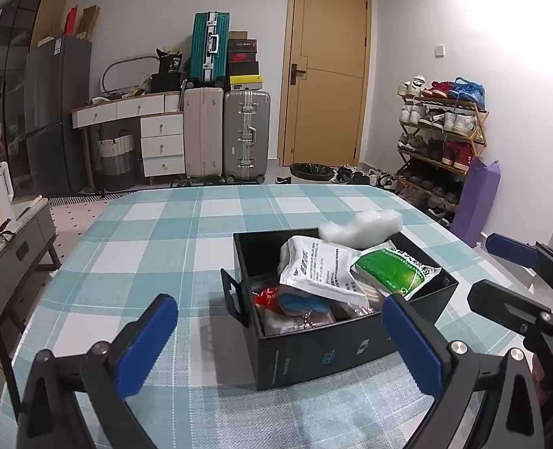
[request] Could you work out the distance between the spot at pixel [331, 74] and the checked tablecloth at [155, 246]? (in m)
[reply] In the real scene, the spot at pixel [331, 74] and the checked tablecloth at [155, 246] are separated by 2.4 meters, point to point.
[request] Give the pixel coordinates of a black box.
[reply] [345, 351]
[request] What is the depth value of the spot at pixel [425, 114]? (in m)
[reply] In this image, the depth of the spot at pixel [425, 114] is roughly 1.3 meters.
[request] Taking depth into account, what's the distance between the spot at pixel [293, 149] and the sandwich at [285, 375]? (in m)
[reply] I'd need a view that shows the sandwich, and this one doesn't.
